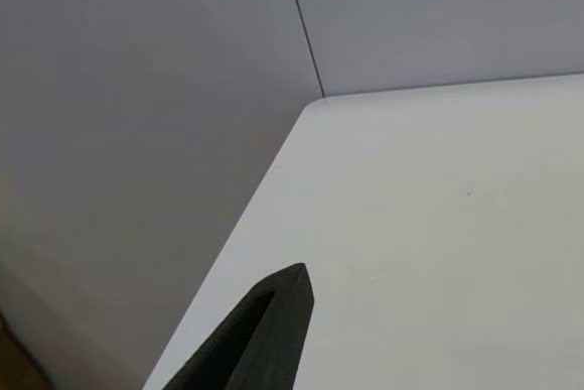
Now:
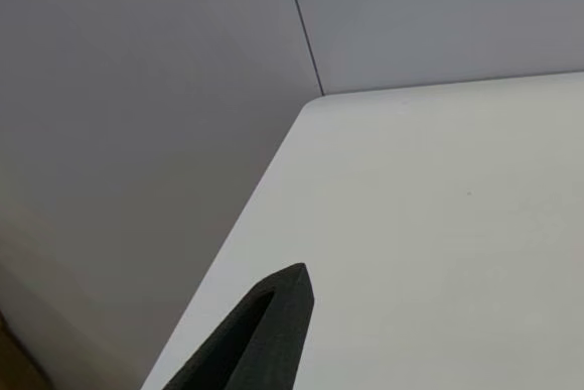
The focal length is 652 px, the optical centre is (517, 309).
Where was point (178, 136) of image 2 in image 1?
[179, 137]
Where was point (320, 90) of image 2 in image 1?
[321, 91]
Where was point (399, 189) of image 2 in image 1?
[399, 190]
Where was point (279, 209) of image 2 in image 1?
[280, 210]
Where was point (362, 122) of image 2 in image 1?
[363, 123]
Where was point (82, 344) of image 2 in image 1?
[82, 345]
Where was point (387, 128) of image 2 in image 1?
[387, 129]
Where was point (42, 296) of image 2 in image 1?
[43, 297]
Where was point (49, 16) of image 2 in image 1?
[51, 18]
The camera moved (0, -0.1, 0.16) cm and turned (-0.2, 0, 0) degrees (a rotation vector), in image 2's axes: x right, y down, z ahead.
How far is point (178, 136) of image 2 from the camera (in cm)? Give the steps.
In image 1: (179, 137)
Lens distortion: small
Without the rotation = (179, 137) rotated by (0.2, 0, 0) degrees = (179, 135)
Disparity in x = 179 - 178 = 1 px, too small to triangulate
Estimated depth: about 73.7 cm
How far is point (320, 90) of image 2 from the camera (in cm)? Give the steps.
In image 1: (321, 91)
Lens distortion: small
Without the rotation = (321, 91) rotated by (0.2, 0, 0) degrees = (321, 88)
Disparity in y = 88 - 90 = -2 px, too small to triangulate
Estimated depth: about 70.4 cm
